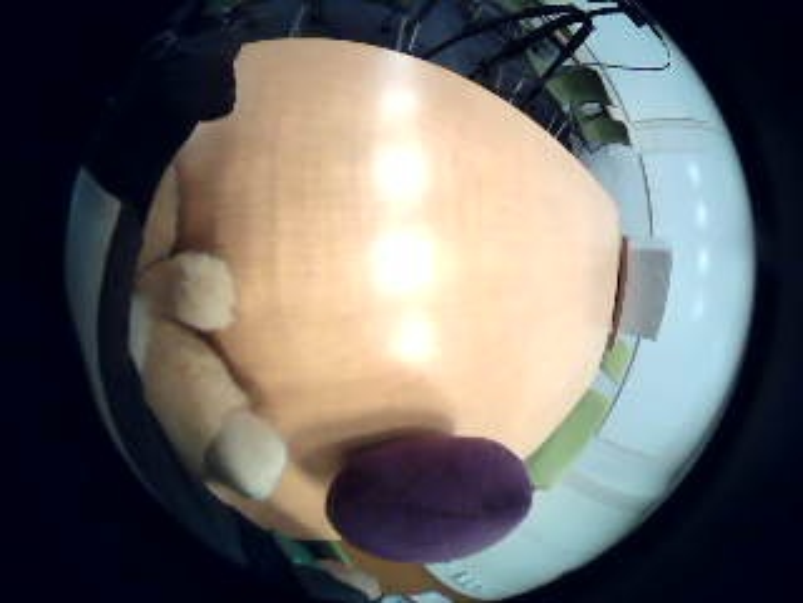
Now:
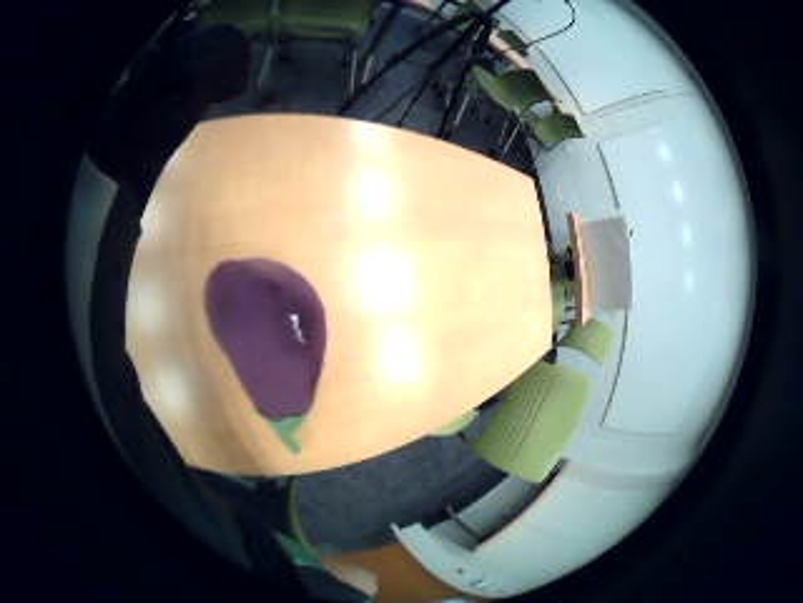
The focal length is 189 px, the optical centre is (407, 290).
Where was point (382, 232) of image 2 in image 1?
[572, 317]
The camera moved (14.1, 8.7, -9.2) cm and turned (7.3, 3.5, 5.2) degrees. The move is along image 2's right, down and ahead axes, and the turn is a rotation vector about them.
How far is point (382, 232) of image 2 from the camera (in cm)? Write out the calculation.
In image 1: (572, 317)
Lens distortion: too large to triangulate
Depth ≈ 20.3 cm
